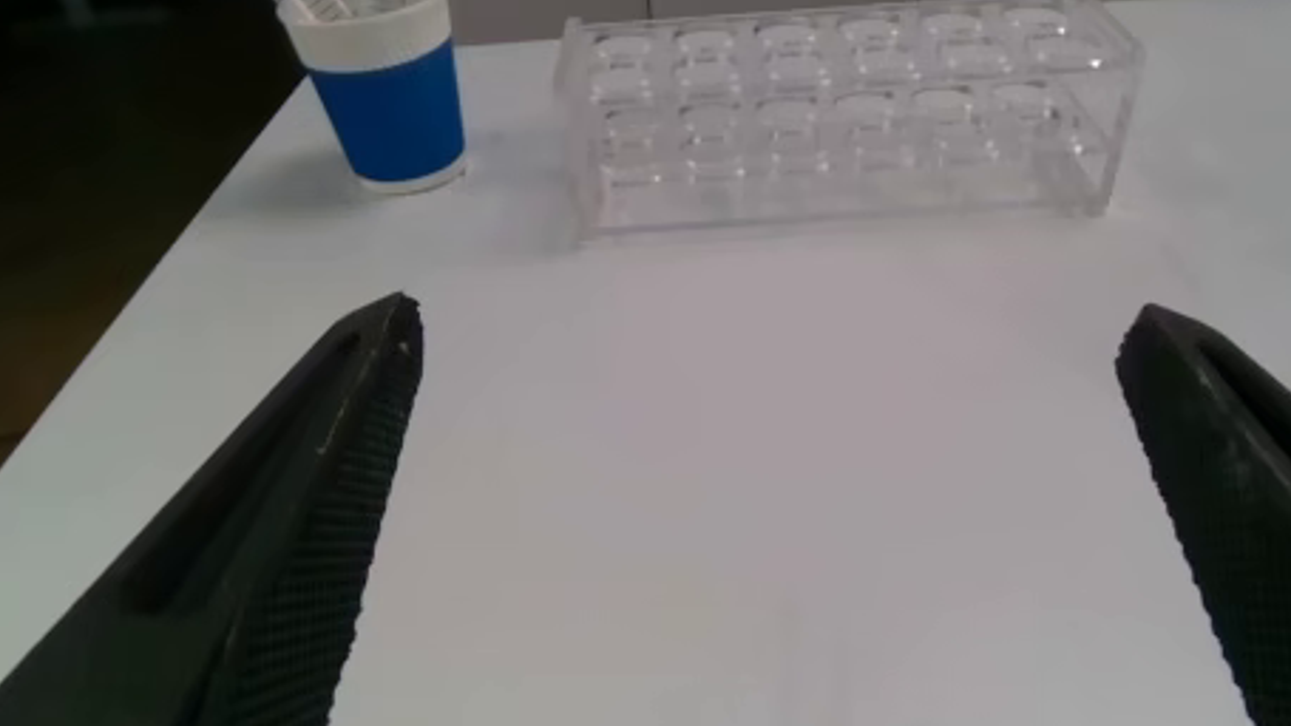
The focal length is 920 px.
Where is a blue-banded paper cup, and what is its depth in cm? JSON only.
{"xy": [375, 58], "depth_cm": 40.8}
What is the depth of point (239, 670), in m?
0.072
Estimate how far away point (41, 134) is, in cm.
238.3
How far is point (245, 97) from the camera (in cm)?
245.1
